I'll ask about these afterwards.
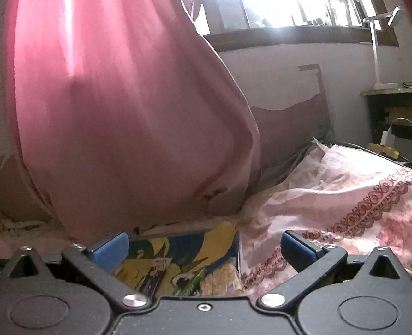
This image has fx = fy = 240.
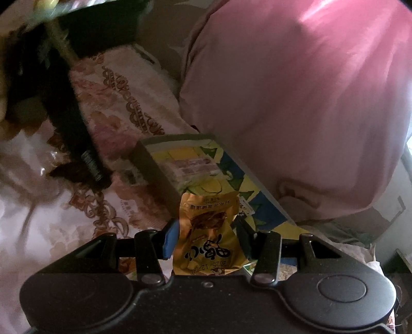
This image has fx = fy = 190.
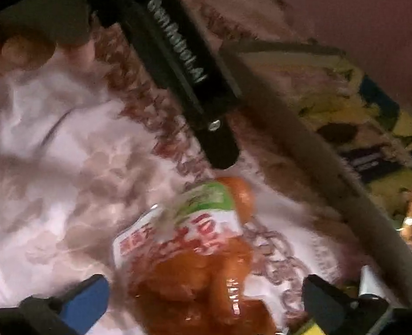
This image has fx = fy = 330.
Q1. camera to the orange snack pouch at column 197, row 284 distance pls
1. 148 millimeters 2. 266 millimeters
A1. 1

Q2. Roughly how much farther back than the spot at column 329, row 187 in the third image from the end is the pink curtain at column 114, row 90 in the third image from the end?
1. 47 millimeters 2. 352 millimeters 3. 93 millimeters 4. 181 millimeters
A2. 4

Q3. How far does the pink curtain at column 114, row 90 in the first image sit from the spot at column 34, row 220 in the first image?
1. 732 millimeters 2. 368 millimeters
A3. 1

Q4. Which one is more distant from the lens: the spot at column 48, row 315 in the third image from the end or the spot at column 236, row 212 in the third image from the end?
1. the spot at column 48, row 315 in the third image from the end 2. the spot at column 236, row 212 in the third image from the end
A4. 2

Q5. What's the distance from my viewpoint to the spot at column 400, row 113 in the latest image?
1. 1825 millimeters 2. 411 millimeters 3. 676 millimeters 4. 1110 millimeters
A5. 2

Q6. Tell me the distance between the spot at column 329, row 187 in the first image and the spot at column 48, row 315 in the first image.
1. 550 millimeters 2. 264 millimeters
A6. 1

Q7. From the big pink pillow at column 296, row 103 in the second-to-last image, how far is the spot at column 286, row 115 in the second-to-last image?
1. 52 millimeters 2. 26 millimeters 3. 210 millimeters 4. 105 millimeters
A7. 1

